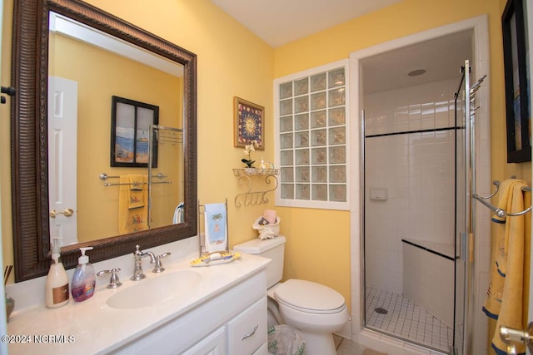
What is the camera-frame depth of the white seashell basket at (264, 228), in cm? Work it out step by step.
Opposite edges: (252, 227), (280, 227)
True size parallel to the image plane ≈ 22.1 cm
Apparent size = 280 - 252 = 28 px
Focal length ≈ 240 px
Distance from the camera = focal length × true size / apparent size = 240 × 22.1 / 28 = 189.4 cm
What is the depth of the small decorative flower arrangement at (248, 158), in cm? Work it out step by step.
Opposite edges: (251, 141), (248, 168)
True size parallel to the image plane ≈ 21.6 cm
Apparent size = √((251 - 248)² + (168 - 141)²) = 27 px
Distance from the camera = focal length × true size / apparent size = 240 × 21.6 / 27 = 192.0 cm
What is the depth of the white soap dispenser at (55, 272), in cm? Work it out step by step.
Opposite edges: (57, 237), (57, 307)
True size parallel to the image plane ≈ 26.9 cm
Apparent size = 307 - 237 = 70 px
Distance from the camera = focal length × true size / apparent size = 240 × 26.9 / 70 = 92.2 cm
